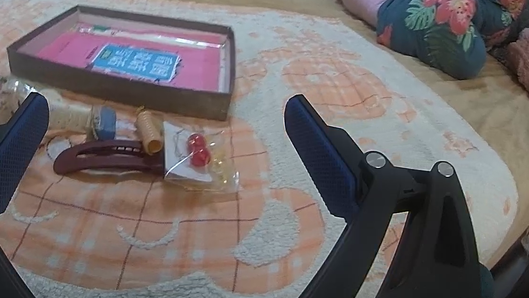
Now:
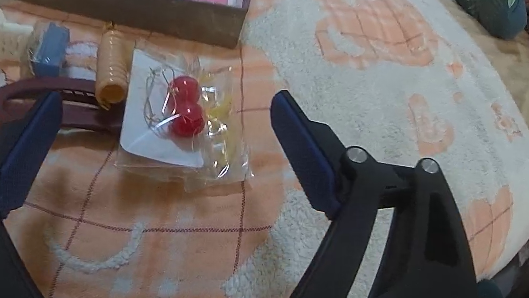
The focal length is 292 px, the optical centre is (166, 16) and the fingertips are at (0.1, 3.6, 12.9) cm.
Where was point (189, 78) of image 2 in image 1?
[199, 134]
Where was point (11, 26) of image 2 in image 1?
[74, 107]
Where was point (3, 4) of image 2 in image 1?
[57, 92]
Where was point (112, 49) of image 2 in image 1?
[148, 121]
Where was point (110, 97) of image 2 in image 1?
[153, 148]
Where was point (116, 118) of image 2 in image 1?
[157, 161]
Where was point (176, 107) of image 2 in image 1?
[194, 150]
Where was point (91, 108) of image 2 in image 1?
[138, 157]
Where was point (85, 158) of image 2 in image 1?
[138, 186]
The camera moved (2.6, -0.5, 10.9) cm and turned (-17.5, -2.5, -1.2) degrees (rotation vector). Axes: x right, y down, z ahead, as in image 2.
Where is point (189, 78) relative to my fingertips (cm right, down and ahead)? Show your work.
Match in image 1: (199, 134)
Lens distortion: too large to triangulate
Depth ≈ 14.8 cm
Right of the camera = (x - centre x) · depth / focal length = (189 - 166) · 14.8 / 292 = 1.2 cm
Down from the camera = (y - centre y) · depth / focal length = (78 - 16) · 14.8 / 292 = 3.1 cm
From the fingertips = (right, down, depth) - fingertips = (1.2, 3.1, 14.8) - (0.1, 3.6, 12.9) = (1.1, -0.5, 1.9) cm
Would closing now pinch that exact spot? no
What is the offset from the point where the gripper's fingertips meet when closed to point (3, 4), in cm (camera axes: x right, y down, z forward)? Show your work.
Match in image 1: (57, 92)
Lens distortion: too large to triangulate
Depth ≈ 25.3 cm
Right of the camera ≈ -15.9 cm
Down from the camera ≈ -1.1 cm
From the fingertips = (right, down, depth) - fingertips = (-15.9, -1.1, 25.3) - (0.1, 3.6, 12.9) = (-16.0, -4.7, 12.4) cm
Would closing now pinch that exact spot? no
